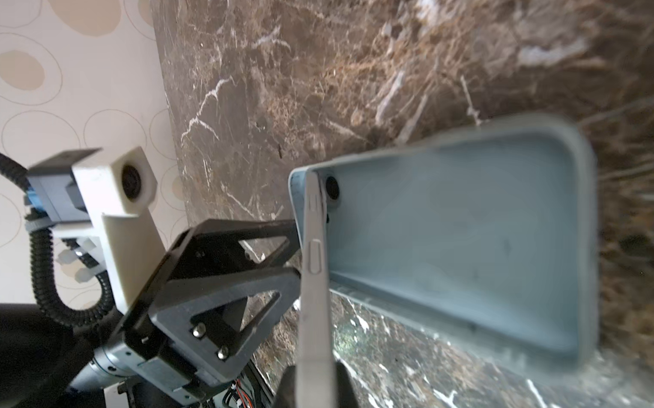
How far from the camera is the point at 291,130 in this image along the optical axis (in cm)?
20.2

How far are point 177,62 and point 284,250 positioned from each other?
374mm

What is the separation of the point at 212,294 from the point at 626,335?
15.9 centimetres

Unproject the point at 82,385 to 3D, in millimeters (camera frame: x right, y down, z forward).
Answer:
(-175, 122, 194)

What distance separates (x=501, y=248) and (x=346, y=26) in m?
0.116

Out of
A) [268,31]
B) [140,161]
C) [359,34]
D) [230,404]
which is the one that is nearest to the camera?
[359,34]

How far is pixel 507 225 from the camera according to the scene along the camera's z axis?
9.9 cm

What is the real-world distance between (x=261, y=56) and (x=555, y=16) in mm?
184

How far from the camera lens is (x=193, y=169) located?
47.6 cm

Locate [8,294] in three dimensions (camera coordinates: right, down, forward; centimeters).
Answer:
(-58.9, 15.7, 50.2)

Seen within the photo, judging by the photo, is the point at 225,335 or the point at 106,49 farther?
the point at 106,49

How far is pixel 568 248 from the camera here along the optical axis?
0.285ft

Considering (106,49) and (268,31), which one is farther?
(106,49)

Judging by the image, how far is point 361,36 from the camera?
13.7 centimetres

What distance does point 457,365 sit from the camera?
4.88 inches

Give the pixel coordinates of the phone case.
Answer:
[461, 251]

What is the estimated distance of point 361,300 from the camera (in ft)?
0.515

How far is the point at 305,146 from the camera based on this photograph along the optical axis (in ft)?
0.626
